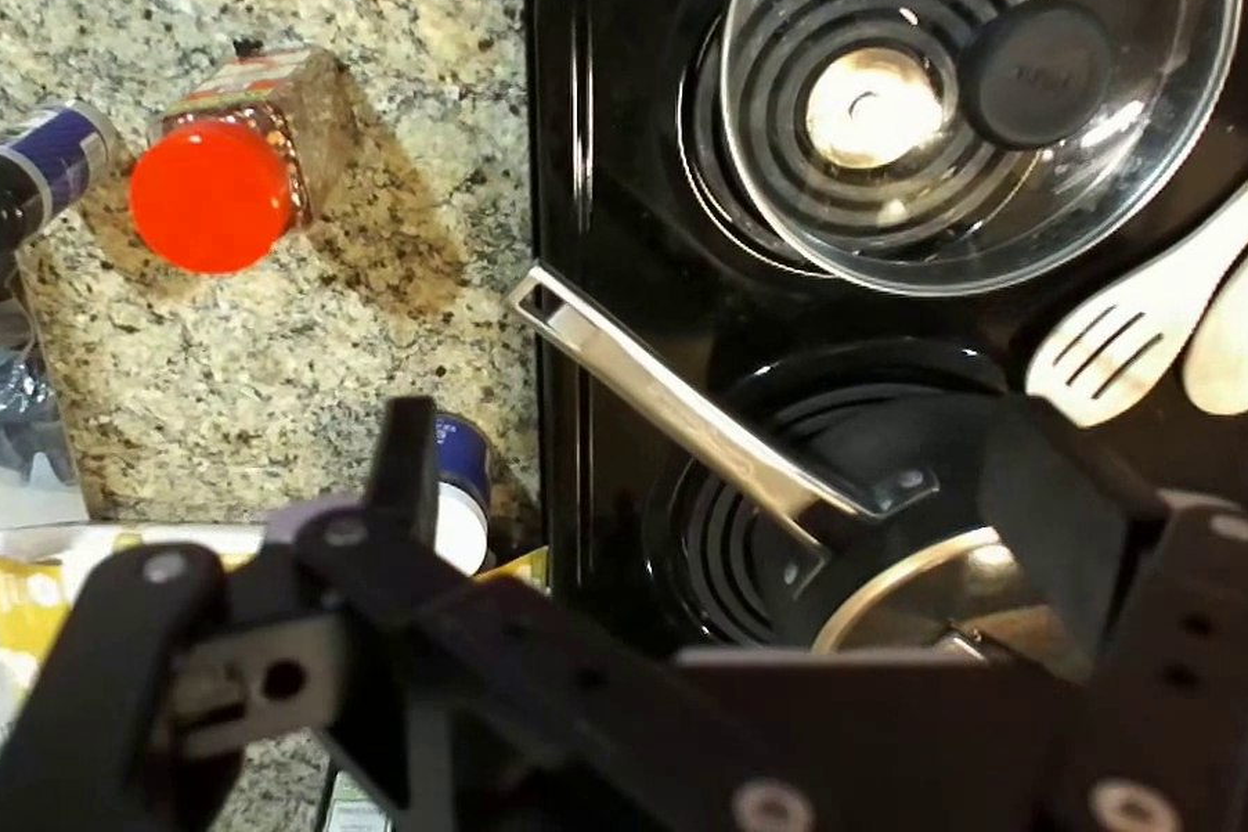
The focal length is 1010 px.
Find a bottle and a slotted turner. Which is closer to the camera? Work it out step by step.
Bottle: at (235, 176), depth ~ 37.1 cm
Slotted turner: at (1103, 359), depth ~ 49.8 cm
Depths: 37.1 < 49.8
Closer: bottle
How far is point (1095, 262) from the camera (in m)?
0.48
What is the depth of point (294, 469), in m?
0.61
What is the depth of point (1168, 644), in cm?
9.0
